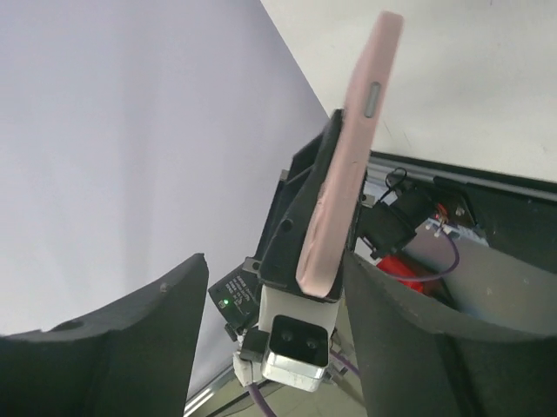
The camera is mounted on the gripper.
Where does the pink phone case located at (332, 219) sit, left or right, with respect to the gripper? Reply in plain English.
I'd say right.

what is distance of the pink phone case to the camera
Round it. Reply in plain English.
About 16cm.

